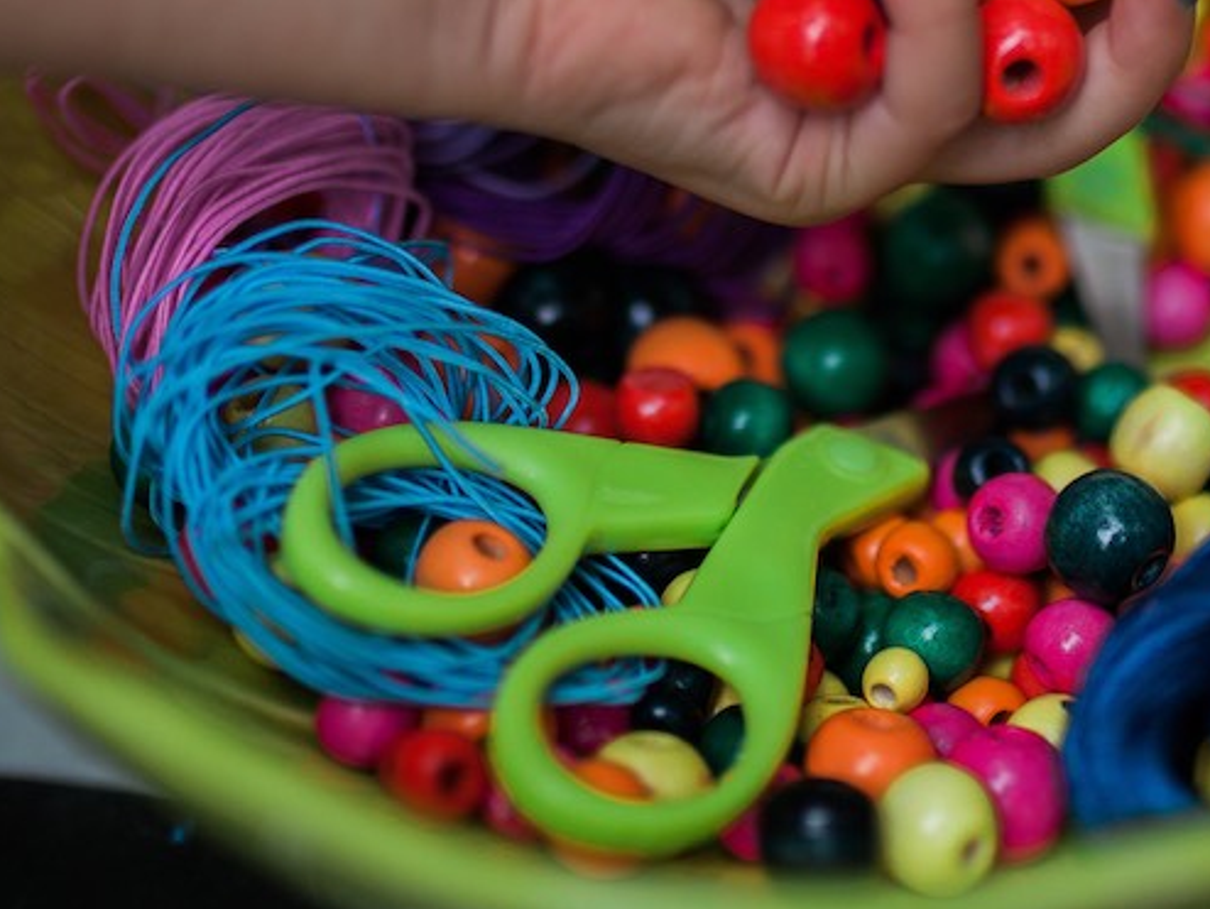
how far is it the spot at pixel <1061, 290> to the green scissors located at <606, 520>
Around 4.1 inches
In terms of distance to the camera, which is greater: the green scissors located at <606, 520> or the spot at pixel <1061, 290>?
The spot at pixel <1061, 290>
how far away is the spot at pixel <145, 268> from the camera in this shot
Around 15.2 inches
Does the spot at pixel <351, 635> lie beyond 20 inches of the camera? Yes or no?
No
